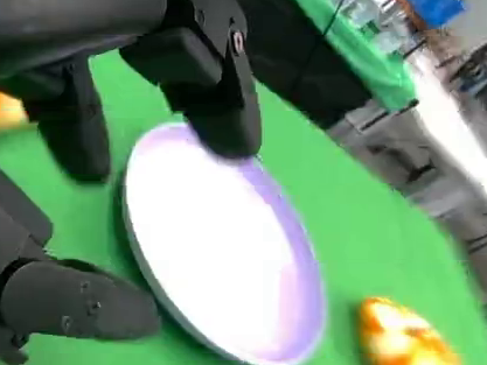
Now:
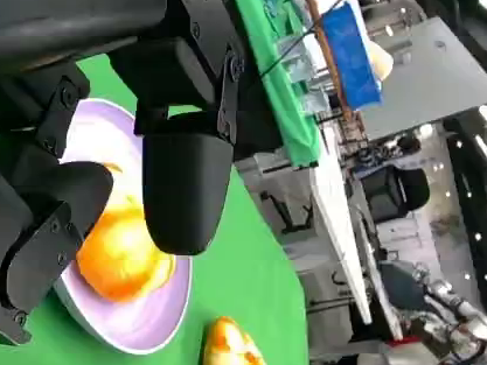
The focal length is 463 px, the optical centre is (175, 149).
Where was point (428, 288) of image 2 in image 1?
out of view
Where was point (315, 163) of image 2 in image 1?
[415, 101]
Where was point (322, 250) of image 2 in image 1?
[457, 184]
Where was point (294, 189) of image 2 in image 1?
[404, 132]
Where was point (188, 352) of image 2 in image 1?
[342, 345]
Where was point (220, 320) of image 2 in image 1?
[364, 302]
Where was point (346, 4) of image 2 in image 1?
out of view
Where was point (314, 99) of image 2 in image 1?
[390, 35]
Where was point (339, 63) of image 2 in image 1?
out of view
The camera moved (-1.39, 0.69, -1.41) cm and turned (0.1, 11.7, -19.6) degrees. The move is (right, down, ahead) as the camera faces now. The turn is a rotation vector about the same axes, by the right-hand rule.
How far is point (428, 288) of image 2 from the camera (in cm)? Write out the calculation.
In image 1: out of view, so can't triangulate
Depth ≈ 231.0 cm
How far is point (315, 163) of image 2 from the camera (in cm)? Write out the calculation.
In image 1: (415, 101)
Lens distortion: small
With the camera's turn undone = (415, 101) rotated by (-0.1, -11.7, 19.6) degrees = (308, 167)
Shift in x = 308 − 315 = -7 px, too small to triangulate
Depth ≈ 107.8 cm
